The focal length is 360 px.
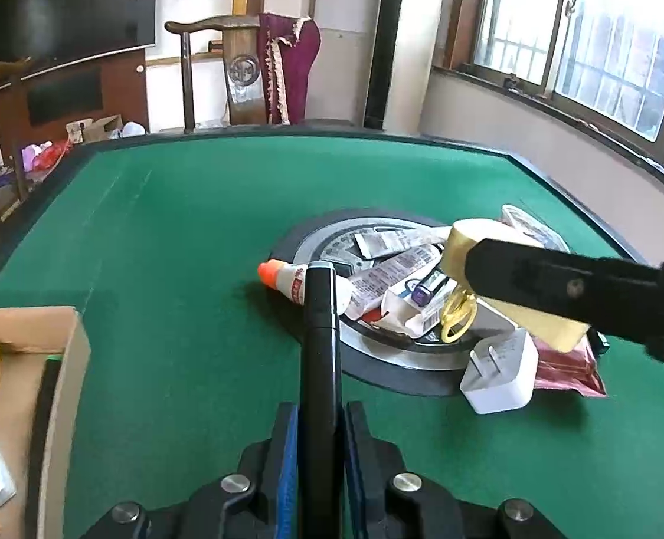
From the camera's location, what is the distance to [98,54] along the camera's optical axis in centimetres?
142.2

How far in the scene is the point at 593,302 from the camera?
0.077m

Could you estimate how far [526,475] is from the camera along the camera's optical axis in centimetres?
16.2

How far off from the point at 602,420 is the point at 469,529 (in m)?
0.221

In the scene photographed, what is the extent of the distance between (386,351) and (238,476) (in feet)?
0.553

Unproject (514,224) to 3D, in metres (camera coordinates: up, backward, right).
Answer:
(0.042, -0.284, 0.156)

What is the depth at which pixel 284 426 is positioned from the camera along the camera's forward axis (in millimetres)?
95

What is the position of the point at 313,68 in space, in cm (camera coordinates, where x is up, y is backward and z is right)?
(123.1, -196.3, -10.0)

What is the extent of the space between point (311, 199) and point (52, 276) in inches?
10.92

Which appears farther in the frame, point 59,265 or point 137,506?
point 59,265

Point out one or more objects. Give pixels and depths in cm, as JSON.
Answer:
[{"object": "orange-capped glue bottle", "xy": [286, 278], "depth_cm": 25.0}, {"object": "white charger", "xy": [499, 375], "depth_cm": 18.3}, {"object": "long black marker", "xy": [318, 393], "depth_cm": 11.1}, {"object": "green table", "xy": [180, 250], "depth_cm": 29.9}]

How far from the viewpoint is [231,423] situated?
17.7cm

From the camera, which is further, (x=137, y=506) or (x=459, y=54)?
(x=459, y=54)

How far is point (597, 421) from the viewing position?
0.193 meters

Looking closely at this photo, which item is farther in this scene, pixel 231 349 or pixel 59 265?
pixel 59 265

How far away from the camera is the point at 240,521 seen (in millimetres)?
61

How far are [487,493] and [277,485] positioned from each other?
146mm

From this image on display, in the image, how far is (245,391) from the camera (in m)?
0.195
